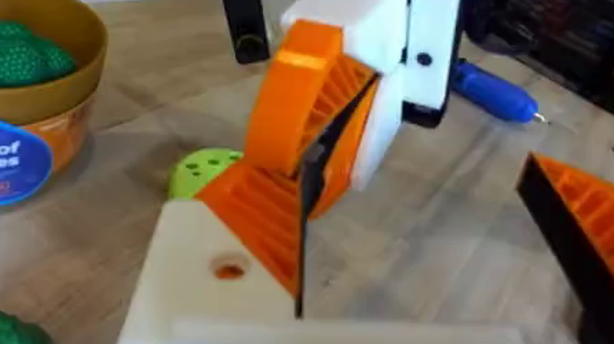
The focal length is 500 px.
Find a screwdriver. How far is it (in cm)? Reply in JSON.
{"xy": [499, 97], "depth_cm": 66.6}
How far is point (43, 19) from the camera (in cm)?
35.2
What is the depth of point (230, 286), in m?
0.096
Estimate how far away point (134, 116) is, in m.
0.427
